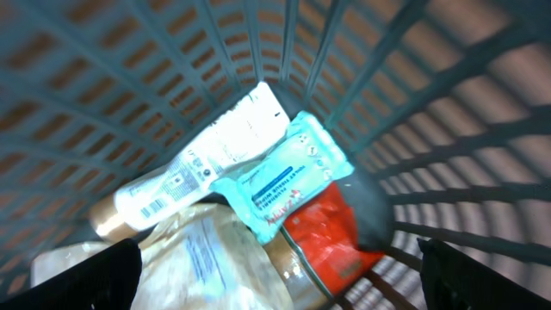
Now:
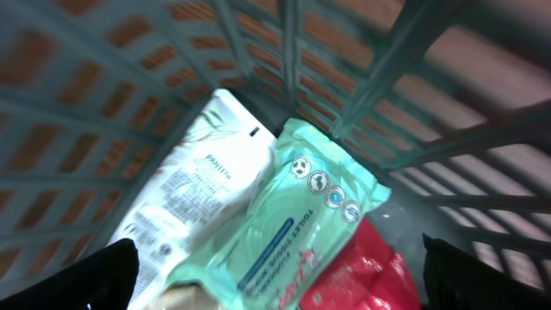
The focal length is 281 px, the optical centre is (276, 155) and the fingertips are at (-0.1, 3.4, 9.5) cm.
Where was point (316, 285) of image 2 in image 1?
[296, 212]
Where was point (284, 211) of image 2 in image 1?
[288, 161]
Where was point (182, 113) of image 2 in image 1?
[235, 91]
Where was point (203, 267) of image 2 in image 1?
[235, 180]
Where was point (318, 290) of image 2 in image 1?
[297, 216]
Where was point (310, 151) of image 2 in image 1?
[310, 131]
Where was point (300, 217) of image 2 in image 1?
[296, 168]
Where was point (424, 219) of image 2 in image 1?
[371, 192]
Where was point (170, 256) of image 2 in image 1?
[209, 177]
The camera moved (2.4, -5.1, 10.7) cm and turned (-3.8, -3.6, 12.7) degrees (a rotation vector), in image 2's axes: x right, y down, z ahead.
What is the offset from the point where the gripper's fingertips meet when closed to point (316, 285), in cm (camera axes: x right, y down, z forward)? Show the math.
Same point in image 1: (296, 212)
Lens distortion: small
Corrected for the turn = (296, 212) rotated by (3.8, 3.6, -12.7) degrees = (323, 186)
Shift in y = 186 - 285 = -99 px
Pixels from centre = 186 - 155 = 31 px
Depth = (focal length × move down - pixels from centre × move ahead) / shift = (281 × (-5.1) - 31 × 10.7) / (-99) = (-1433.1 - 331.7) / (-99) = -1764.8 / (-99) = 17.8 cm
Right of the camera = (x - centre x) × depth / focal length = (316 - 276) × 17.8 / 281 = 2.5 cm
Down from the camera = (y - centre y) × depth / focal length = (285 - 155) × 17.8 / 281 = 8.2 cm
From the fingertips = (right, down, depth) - fingertips = (2.5, 8.2, 17.8) - (-0.1, 3.4, 9.5) = (2.6, 4.8, 8.3) cm
Between the fingers? no
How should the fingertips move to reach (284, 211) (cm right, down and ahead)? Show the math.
Same point in image 1: (288, 161)
Lens distortion: small
Corrected for the turn = (288, 161) rotated by (3.8, 3.6, -12.7) degrees = (305, 138)
Shift in y = 138 - 211 = -73 px
Pixels from centre = 138 - 155 = -17 px
Depth = (focal length × move down - pixels from centre × move ahead) / shift = (281 × (-5.1) - (-17) × 10.7) / (-73) = (-1433.1 - (-181.9)) / (-73) = -1251.2 / (-73) = 17.1 cm
Right of the camera = (x - centre x) × depth / focal length = (284 - 276) × 17.1 / 281 = 0.5 cm
Down from the camera = (y - centre y) × depth / focal length = (211 - 155) × 17.1 / 281 = 3.4 cm
From the fingertips = (right, down, depth) - fingertips = (0.5, 3.4, 17.1) - (-0.1, 3.4, 9.5) = (0.6, 0.0, 7.6) cm
Between the fingers? no
